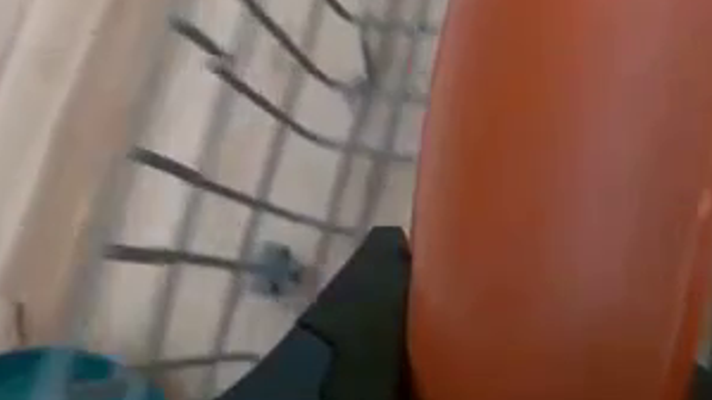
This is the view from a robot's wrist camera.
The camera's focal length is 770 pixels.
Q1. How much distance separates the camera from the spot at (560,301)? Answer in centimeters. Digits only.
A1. 6.2

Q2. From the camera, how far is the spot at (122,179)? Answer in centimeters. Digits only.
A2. 42.6

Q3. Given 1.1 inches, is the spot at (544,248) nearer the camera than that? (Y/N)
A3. N

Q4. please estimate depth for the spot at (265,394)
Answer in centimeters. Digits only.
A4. 6.4

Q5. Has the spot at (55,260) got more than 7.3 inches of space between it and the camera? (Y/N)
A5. Y

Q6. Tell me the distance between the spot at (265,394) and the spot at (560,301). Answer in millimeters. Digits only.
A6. 25

